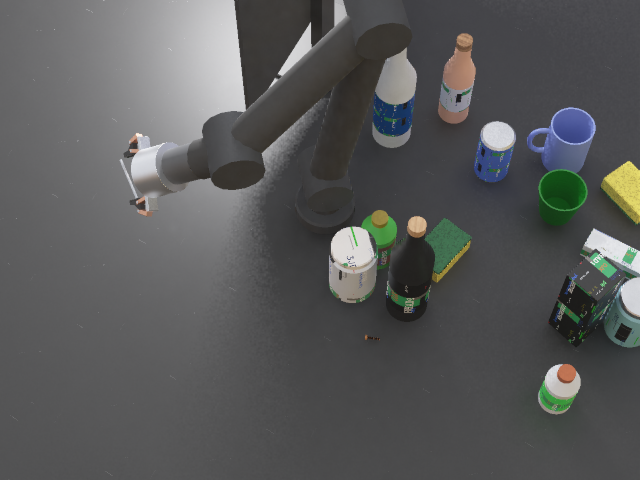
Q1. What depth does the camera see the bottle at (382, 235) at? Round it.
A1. 2.1 m

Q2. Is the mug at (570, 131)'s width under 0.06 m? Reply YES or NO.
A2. NO

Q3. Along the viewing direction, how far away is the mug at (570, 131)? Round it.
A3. 2.3 m

